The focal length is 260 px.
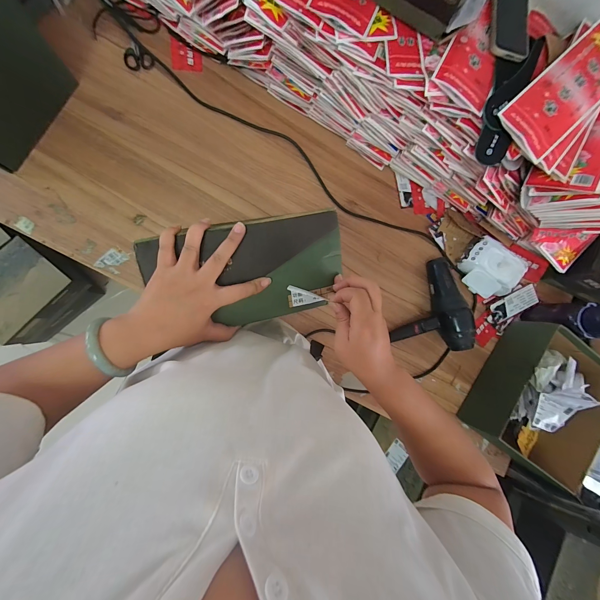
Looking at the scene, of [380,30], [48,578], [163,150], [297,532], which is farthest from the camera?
[163,150]

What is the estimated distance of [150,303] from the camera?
0.28m

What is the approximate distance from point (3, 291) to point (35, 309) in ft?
0.38

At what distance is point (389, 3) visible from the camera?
1.587 ft

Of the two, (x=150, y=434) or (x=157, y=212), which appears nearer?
(x=150, y=434)

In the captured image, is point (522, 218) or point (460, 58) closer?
point (460, 58)

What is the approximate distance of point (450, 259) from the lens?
73.3 cm

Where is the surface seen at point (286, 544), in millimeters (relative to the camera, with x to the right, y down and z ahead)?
(-8, 145, 154)

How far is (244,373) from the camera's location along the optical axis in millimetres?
251

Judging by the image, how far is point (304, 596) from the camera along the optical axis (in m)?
0.13

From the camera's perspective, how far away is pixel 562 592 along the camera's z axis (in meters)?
0.56

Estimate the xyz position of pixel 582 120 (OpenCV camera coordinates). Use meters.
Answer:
(0.544, -0.347, 0.501)

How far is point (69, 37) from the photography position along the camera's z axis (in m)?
0.59

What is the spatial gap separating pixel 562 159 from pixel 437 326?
40.8 centimetres

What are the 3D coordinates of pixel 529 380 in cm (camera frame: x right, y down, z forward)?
(54.1, 19.1, 61.3)

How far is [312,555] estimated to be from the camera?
0.15 metres

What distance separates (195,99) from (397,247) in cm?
63.3

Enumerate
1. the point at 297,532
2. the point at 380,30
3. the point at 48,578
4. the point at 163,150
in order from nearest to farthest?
the point at 48,578 < the point at 297,532 < the point at 380,30 < the point at 163,150

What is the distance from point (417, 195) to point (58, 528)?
85.5 cm

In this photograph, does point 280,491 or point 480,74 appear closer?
point 280,491

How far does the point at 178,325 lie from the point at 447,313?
2.083 ft

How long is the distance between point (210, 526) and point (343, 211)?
67.7 centimetres

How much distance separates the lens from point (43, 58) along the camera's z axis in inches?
20.27
